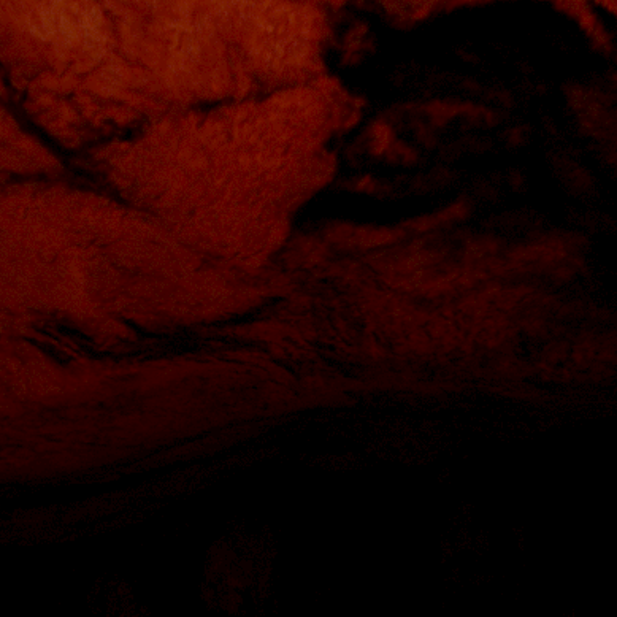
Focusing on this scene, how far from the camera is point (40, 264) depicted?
295cm

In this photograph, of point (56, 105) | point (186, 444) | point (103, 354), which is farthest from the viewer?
point (186, 444)

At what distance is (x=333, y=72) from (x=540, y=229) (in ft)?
5.65

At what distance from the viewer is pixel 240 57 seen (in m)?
2.50

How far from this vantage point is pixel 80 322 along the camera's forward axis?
330 cm

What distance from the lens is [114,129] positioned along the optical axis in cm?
254

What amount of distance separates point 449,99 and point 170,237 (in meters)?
1.81

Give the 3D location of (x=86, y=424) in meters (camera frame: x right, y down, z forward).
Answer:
(-1.99, 1.03, 4.37)

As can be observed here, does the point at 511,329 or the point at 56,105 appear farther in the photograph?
the point at 511,329

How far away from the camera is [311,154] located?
9.58 feet

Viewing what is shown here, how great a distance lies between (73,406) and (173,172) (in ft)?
7.68

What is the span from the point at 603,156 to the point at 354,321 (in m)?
1.87

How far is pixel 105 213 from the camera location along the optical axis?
2797 millimetres

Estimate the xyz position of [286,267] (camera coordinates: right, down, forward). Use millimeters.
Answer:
(-169, -281, 3387)

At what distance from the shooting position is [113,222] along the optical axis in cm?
285

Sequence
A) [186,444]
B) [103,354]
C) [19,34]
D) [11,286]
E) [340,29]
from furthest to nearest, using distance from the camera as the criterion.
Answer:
[186,444]
[103,354]
[11,286]
[340,29]
[19,34]

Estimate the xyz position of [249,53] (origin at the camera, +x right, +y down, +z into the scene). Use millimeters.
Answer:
(-309, -1312, 2498)

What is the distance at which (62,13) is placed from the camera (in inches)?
84.6

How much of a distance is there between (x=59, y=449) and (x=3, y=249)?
2.59 meters

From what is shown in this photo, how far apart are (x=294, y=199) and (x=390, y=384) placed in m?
2.42

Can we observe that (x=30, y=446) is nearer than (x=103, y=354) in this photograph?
No

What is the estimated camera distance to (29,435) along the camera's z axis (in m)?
4.30

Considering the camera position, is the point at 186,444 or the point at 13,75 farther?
the point at 186,444
